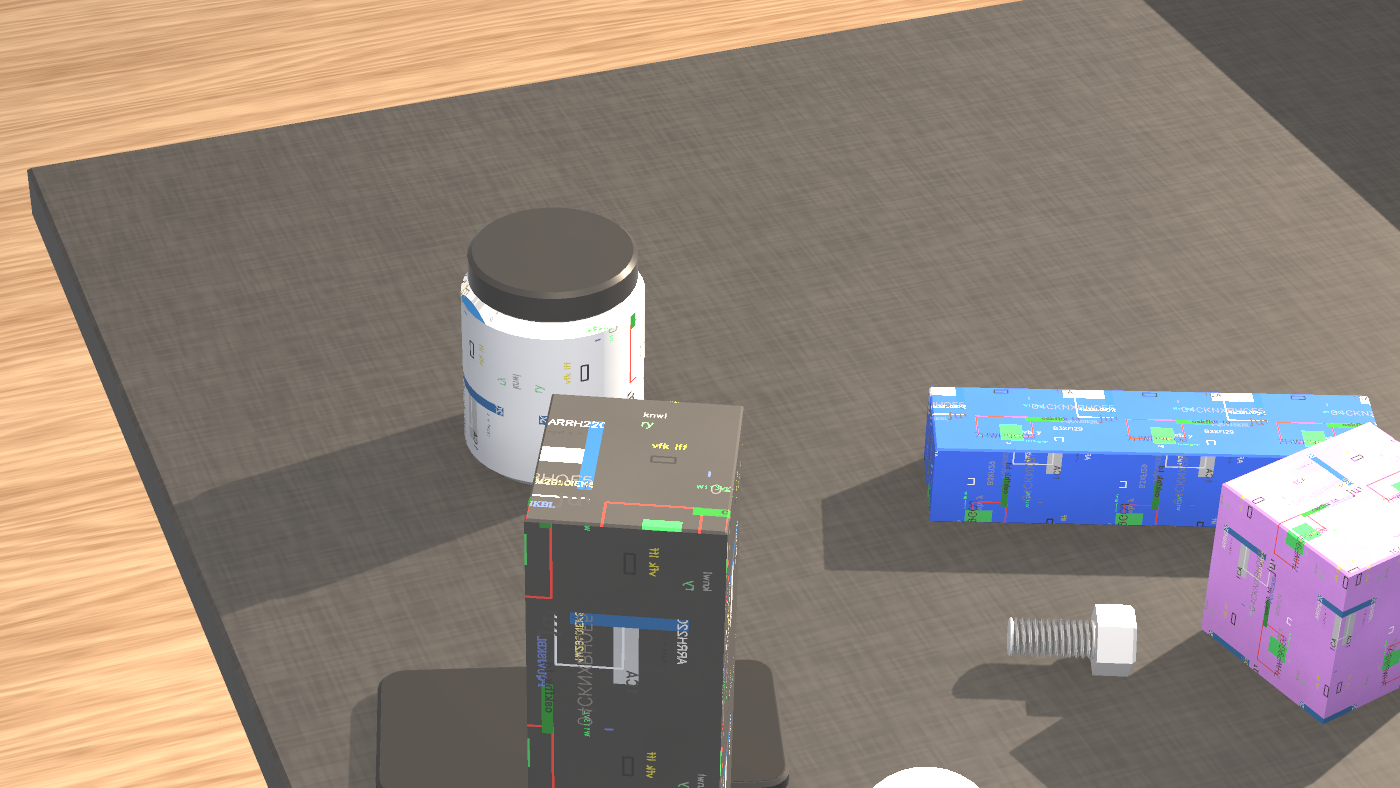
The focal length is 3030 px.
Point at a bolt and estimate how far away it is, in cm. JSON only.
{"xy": [1082, 639], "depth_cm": 120.0}
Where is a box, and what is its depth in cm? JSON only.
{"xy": [1313, 572], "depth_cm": 116.1}
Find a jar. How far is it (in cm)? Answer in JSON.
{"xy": [546, 327], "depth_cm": 125.7}
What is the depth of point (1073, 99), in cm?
160.2
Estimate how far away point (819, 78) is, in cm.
161.5
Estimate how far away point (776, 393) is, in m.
1.368
